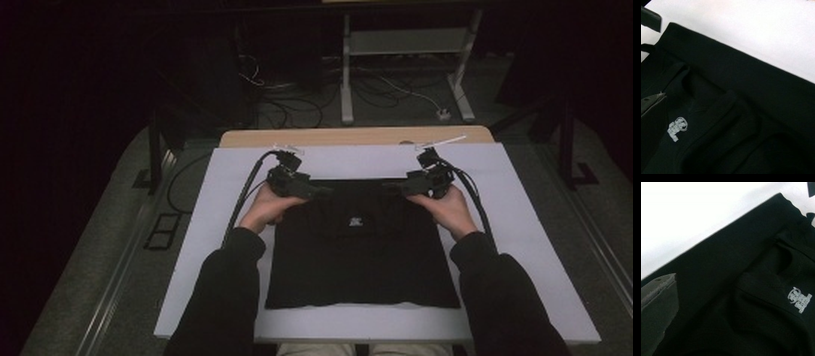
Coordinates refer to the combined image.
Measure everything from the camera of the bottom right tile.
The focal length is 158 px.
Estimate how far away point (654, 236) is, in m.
0.176
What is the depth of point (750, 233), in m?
0.233
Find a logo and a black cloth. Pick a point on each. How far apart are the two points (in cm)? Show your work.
Logo: pixel (800, 299), depth ~ 20.1 cm
Black cloth: pixel (726, 269), depth ~ 18.5 cm
Gap across the image ~ 10.1 cm
Depth gap = 20.1 - 18.5 = 1.6 cm
Straight-line distance = sqrt(gap across the image**2 + depth gap**2) = sqrt(10.1**2 + 1.6**2) = 10.2 cm
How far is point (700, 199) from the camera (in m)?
0.235
